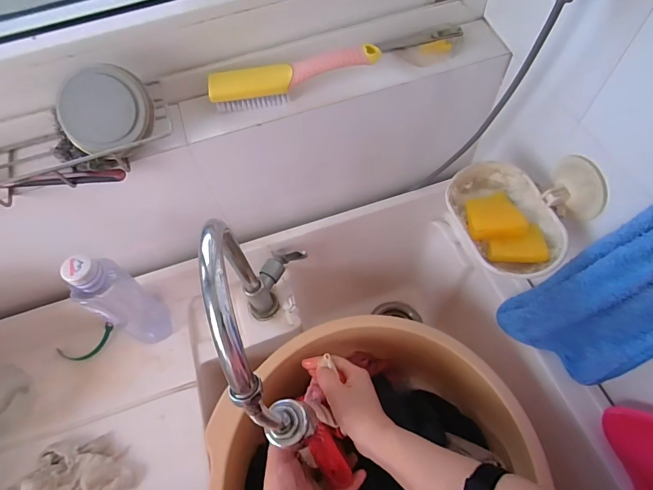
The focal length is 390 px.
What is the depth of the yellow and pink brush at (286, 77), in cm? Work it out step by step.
Edge pixels: (207, 91), (381, 57)
Physical size across the view ≈ 18.6 cm
Apparent size = √((381 − 207)² + (91 − 57)²) = 177 px
Depth = focal length × physical size / apparent size = 390 × 18.6 / 177 = 41.0 cm
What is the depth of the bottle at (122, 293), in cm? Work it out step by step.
Edge pixels: (63, 262), (171, 334)
Physical size across the view ≈ 15.7 cm
Apparent size = √((171 − 63)² + (334 − 262)²) = 130 px
Depth = focal length × physical size / apparent size = 390 × 15.7 / 130 = 47.1 cm
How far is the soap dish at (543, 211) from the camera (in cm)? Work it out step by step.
Edge pixels: (445, 200), (608, 200)
Physical size across the view ≈ 17.1 cm
Apparent size = 608 − 445 = 163 px
Depth = focal length × physical size / apparent size = 390 × 17.1 / 163 = 40.9 cm
